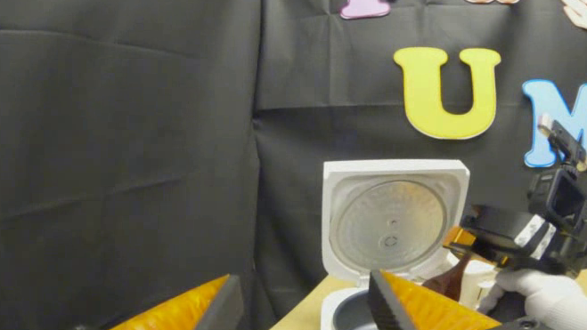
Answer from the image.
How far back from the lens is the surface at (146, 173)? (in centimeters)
68.1 cm
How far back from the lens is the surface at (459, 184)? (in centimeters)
43.2 cm
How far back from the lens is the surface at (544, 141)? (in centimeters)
65.9 cm
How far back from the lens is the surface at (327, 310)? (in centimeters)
44.5 cm
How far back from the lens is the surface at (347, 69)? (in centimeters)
93.5 cm
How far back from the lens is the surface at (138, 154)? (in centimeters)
65.8 cm
